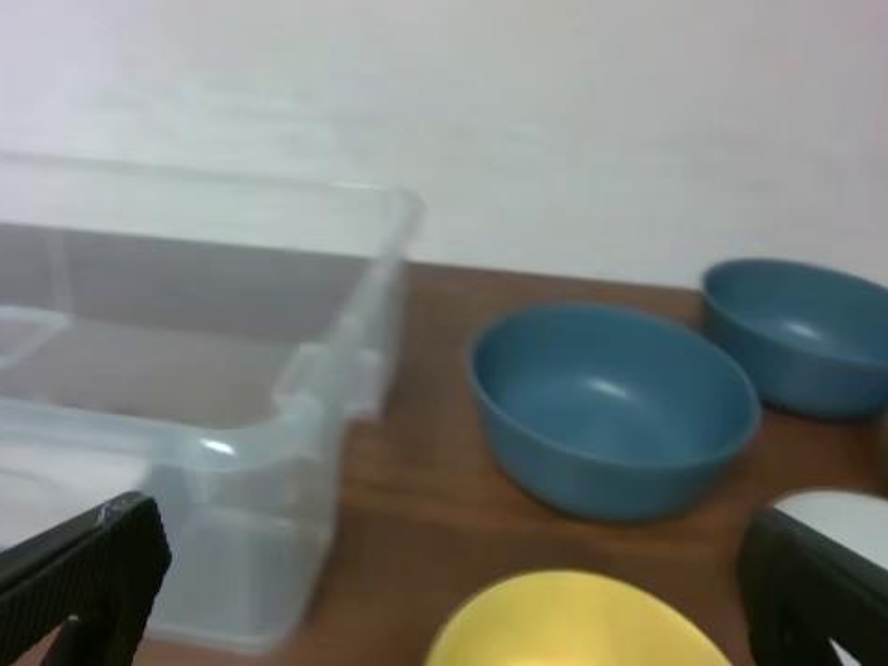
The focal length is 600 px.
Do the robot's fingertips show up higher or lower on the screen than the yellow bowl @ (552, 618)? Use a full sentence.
The robot's fingertips are higher in the photo.
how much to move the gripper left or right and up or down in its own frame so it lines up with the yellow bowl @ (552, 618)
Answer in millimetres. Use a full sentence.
To center the yellow bowl @ (552, 618) on the tool axis, the gripper moves 46 mm to the right and 146 mm down.
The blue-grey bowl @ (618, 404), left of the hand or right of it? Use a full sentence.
Horizontally, the blue-grey bowl @ (618, 404) is offset from the gripper to the right.
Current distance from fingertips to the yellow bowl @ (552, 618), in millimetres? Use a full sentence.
Measured from the fingertips, the yellow bowl @ (552, 618) is 188 mm away.
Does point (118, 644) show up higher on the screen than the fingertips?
No.
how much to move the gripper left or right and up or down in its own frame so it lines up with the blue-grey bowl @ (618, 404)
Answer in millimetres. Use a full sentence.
The alignment correction needed for the blue-grey bowl @ (618, 404) in the gripper's frame is 123 mm to the right and 152 mm down.
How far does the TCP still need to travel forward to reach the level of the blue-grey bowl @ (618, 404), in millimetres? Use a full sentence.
The forward offset of the blue-grey bowl @ (618, 404) from the gripper's fingertips along the approach axis is 294 mm.
